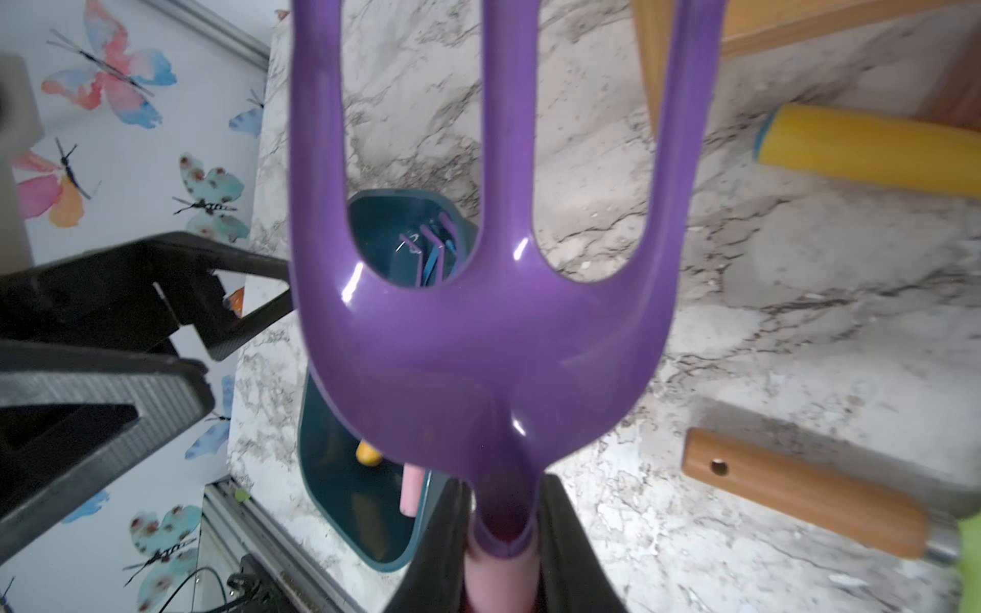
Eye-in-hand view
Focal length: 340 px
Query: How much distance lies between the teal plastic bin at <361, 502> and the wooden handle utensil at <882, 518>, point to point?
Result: 31.6 cm.
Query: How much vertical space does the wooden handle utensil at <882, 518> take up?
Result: 2.7 cm.
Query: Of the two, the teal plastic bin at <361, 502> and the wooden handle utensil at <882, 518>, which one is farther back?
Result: The teal plastic bin.
